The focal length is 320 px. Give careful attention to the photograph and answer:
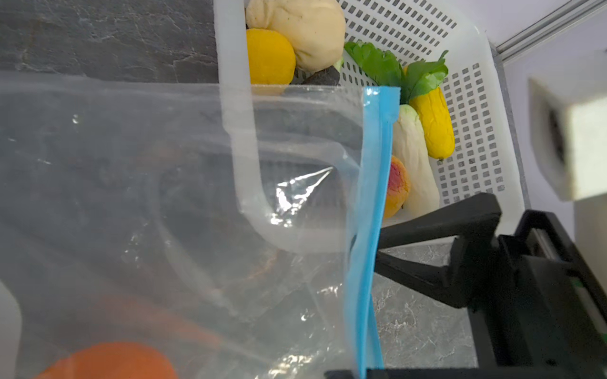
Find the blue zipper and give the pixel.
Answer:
(375, 166)

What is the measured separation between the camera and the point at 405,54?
0.432 metres

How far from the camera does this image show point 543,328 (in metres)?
0.099

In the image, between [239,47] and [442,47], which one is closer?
[239,47]

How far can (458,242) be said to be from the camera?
160 millimetres

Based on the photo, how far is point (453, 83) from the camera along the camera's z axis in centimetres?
41.6

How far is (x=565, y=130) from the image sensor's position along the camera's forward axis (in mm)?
70

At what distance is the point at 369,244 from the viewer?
0.099 metres

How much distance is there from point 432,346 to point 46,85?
0.412 meters

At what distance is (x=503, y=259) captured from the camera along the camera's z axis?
0.145 m

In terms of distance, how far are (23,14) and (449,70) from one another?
1.372 ft

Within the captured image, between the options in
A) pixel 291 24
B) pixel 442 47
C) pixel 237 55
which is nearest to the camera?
pixel 237 55

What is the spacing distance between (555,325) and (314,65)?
0.276 m

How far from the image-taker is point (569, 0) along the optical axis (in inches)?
24.16

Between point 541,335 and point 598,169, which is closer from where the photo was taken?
point 598,169

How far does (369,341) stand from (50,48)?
0.880ft

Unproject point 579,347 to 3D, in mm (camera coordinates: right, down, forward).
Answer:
(86, 46, 85)

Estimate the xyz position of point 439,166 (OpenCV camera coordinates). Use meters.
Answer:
(0.189, -0.030, 0.421)

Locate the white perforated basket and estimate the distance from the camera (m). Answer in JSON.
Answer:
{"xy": [232, 72], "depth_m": 0.189}
